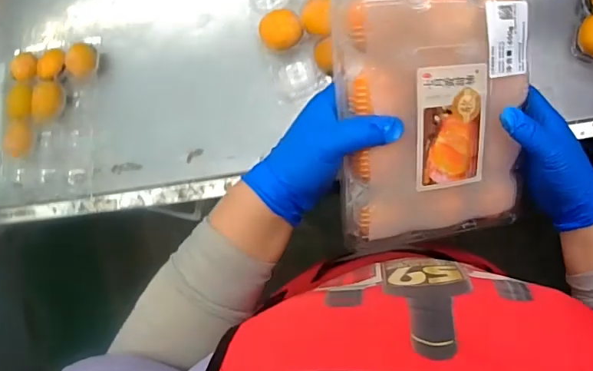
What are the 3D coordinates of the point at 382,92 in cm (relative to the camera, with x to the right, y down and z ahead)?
(6.2, -6.7, 33.4)

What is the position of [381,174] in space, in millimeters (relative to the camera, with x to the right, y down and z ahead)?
(67, -9, 369)

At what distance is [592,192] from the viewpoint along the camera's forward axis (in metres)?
0.337

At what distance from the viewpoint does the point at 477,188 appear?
1.247ft

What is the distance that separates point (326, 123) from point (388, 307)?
5.95 inches

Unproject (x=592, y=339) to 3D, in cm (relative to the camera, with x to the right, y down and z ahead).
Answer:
(16.8, 9.1, 22.3)

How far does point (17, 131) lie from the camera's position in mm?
583

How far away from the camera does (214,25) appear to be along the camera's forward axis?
0.573m

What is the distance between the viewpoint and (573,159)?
0.334 m

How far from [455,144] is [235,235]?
18.6cm

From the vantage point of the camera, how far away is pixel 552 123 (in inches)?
14.03

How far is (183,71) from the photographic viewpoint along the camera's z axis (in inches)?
23.03

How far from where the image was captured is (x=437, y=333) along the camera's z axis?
238mm

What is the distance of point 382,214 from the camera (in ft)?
1.251
